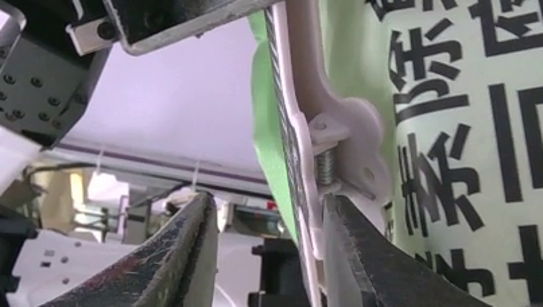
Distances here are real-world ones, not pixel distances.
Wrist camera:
[INFO] Euclidean the spot at column 0, row 147–the spot at column 499, row 237: 12.6 in
[INFO] the spot at column 499, row 237 depth (from camera): 5.0 in
[INFO] the spot at column 469, row 282 camera distance: 5.0 in
[INFO] the spot at column 535, row 251 ↔ the spot at column 353, row 274 distance: 2.1 in
[INFO] d_depth(the spot at column 0, row 147, the spot at column 353, row 274): 10.5 in
[INFO] farther one between the spot at column 11, row 125 and the spot at column 41, row 261: the spot at column 41, row 261
